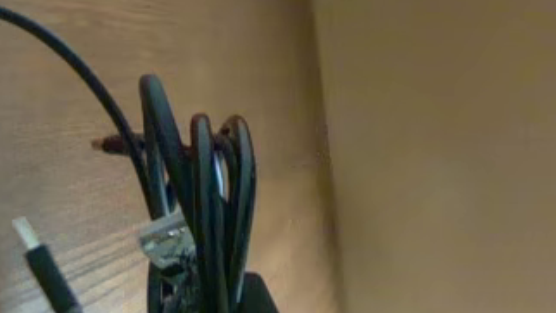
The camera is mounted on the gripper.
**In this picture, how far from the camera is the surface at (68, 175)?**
32.4 cm

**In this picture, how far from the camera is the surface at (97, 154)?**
35.2 cm

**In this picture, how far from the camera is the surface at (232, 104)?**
56.6 cm

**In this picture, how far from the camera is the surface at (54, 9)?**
31.9 cm

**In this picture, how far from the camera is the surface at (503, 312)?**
90.0 cm

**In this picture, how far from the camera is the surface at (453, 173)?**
89.2 cm

